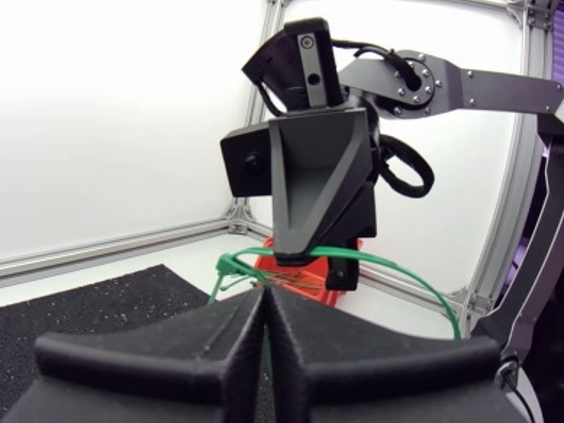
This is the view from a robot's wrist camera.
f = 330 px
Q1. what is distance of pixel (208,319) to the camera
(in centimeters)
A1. 6.8 cm.

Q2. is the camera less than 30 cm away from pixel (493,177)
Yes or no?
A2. No.

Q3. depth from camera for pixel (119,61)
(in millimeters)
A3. 564 mm.

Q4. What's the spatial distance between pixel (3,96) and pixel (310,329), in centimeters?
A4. 61.8 cm.

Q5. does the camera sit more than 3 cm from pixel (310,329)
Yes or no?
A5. Yes.

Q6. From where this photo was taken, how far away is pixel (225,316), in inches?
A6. 2.8 in.

